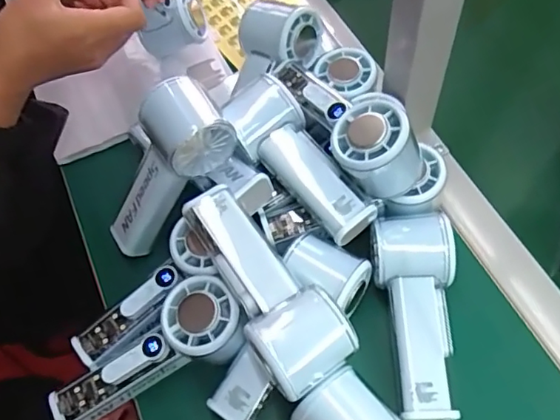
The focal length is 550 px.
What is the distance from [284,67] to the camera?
48.1 cm

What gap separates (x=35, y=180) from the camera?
1.938 feet

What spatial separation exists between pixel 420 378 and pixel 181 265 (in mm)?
193

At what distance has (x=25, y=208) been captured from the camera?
0.619 metres

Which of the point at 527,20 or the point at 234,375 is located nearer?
the point at 234,375

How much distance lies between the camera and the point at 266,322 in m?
0.361

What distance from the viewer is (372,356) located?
1.413 feet

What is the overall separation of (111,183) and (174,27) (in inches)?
6.71

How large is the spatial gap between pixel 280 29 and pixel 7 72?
22.3 cm

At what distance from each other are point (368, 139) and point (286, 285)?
0.393ft

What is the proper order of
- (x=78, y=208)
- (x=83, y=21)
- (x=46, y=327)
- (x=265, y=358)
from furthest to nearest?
(x=46, y=327), (x=78, y=208), (x=83, y=21), (x=265, y=358)

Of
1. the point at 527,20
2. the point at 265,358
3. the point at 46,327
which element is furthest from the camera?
the point at 527,20

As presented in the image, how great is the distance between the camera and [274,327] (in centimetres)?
35.8

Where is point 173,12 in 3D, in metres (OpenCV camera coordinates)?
(-0.105, -0.194, 0.547)

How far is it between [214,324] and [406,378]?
0.142 meters

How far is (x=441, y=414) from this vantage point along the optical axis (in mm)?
377

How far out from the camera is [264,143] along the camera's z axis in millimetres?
442

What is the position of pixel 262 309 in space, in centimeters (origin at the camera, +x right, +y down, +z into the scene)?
(-1.1, 6.6, 36.8)

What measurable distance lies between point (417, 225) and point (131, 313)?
231mm

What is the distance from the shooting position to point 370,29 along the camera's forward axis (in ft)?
2.546

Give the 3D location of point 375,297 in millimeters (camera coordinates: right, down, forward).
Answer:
(76, 69, 439)

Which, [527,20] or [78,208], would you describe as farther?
[527,20]

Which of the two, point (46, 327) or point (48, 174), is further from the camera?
point (46, 327)
